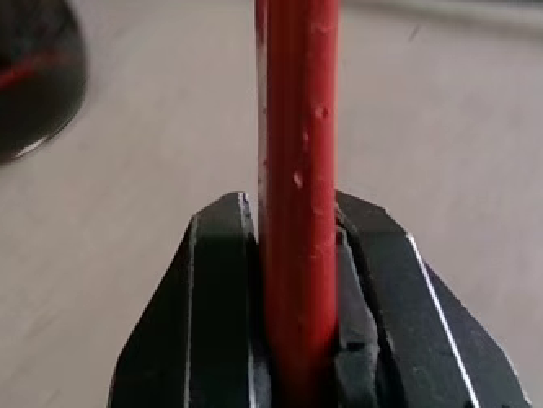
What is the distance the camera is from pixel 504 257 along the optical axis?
0.13 meters

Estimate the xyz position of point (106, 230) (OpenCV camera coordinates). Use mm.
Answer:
(-38, 6, 146)

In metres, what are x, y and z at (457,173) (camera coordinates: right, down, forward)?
(0.041, -0.007, 0.145)

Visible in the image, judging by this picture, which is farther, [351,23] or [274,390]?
[351,23]

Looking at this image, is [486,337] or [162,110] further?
[162,110]

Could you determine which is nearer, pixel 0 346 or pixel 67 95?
pixel 0 346

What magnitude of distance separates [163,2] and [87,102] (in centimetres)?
4.4

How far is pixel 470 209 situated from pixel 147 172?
0.243 feet

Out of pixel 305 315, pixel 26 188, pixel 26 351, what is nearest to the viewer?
pixel 305 315

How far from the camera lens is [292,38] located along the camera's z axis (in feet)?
0.18

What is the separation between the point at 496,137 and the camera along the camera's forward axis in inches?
5.92

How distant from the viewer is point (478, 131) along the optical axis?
0.499ft

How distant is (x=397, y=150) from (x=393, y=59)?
0.03m

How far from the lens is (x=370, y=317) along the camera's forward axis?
0.215 feet

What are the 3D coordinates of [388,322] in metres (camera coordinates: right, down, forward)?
(0.011, 0.011, 0.065)

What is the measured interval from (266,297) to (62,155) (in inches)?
4.55

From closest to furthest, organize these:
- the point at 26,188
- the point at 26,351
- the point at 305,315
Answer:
the point at 305,315
the point at 26,351
the point at 26,188

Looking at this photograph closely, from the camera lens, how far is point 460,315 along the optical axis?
0.221 feet

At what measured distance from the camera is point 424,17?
0.582ft

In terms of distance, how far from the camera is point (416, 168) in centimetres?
14.7

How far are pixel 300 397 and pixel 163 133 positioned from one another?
4.34 inches

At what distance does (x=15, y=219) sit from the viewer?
152 mm

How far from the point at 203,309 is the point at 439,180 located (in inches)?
3.56
